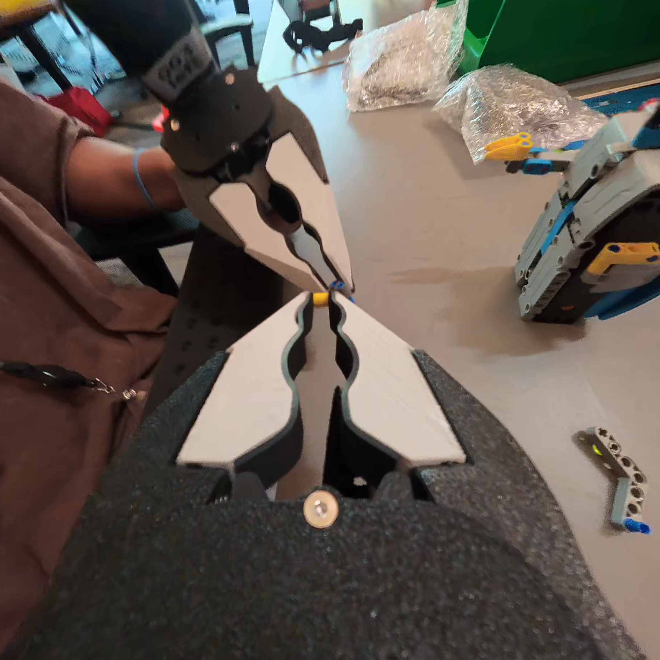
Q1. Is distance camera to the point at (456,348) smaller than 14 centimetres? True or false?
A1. False.

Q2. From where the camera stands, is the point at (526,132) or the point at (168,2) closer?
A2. point at (168,2)

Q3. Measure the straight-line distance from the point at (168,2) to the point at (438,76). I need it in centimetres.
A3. 37.0

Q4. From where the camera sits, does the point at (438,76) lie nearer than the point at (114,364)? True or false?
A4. False.

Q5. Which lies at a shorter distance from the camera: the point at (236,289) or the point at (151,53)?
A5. point at (151,53)

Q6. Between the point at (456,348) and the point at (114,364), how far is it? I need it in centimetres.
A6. 29.6

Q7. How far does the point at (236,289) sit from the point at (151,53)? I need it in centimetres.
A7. 15.7

